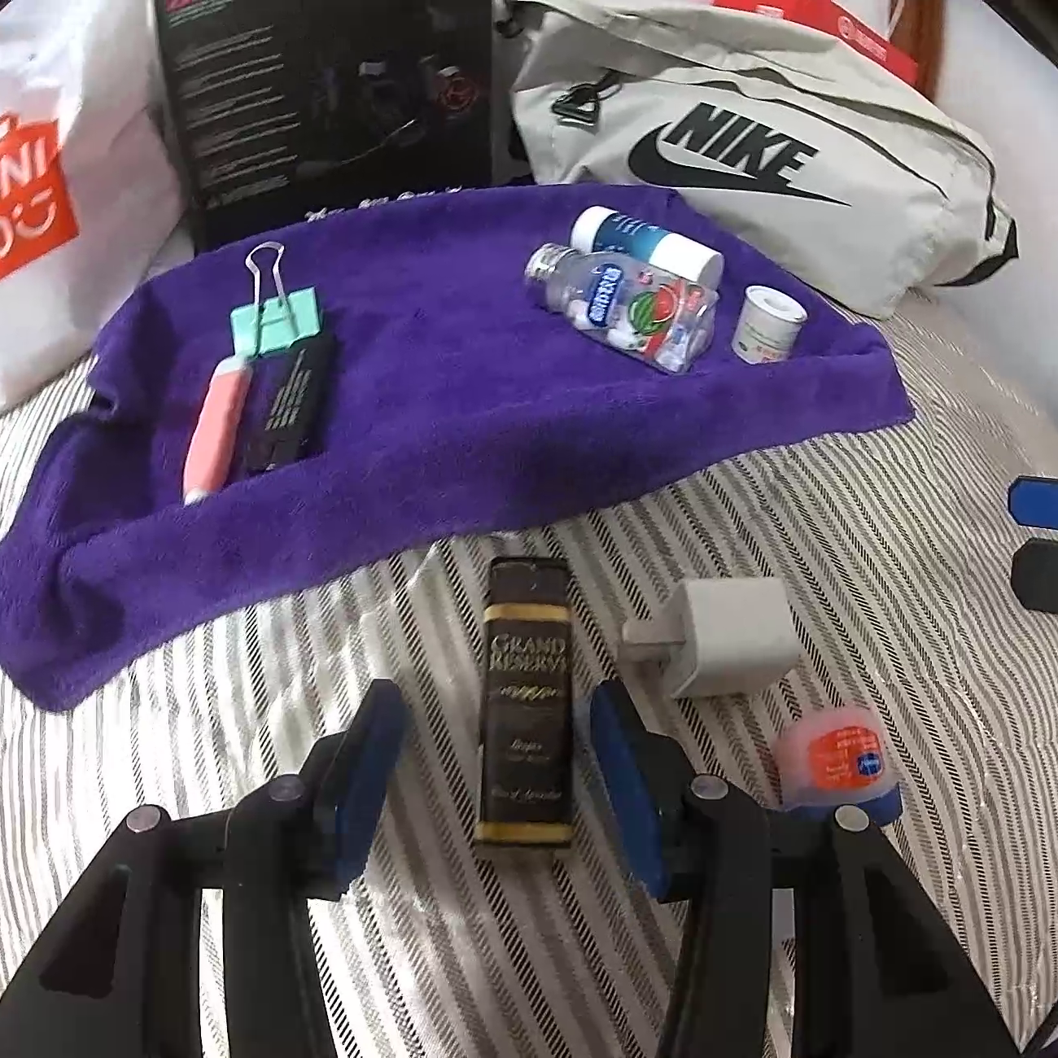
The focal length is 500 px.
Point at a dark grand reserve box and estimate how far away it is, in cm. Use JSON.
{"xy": [527, 701], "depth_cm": 11.5}
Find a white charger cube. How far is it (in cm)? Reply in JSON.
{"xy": [721, 637], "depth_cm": 10.7}
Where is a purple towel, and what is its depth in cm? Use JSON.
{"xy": [440, 424], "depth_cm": 12.3}
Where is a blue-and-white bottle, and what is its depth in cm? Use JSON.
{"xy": [648, 242], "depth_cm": 20.0}
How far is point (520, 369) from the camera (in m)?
0.187
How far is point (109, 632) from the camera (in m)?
0.120
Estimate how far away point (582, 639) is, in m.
0.135
